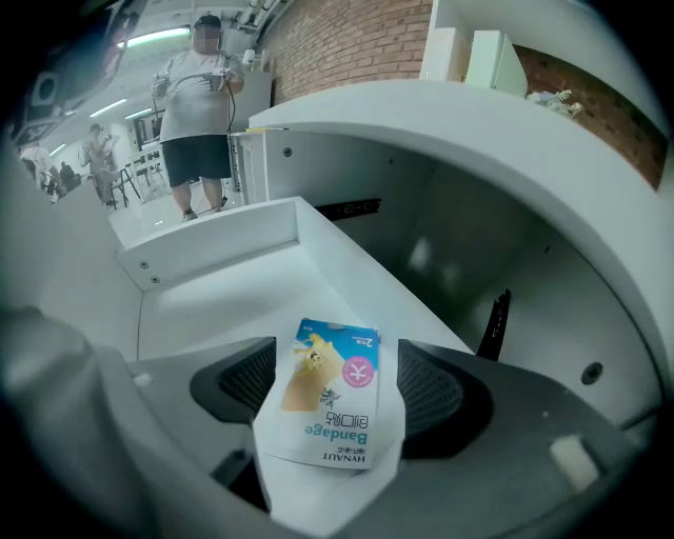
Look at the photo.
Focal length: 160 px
[INFO] farther one between point 400,335 and point 299,391: point 400,335
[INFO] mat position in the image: No mat in view.
[INFO] open white drawer visible: Yes.
[INFO] point 262,261 z distance from camera (millimeters): 242
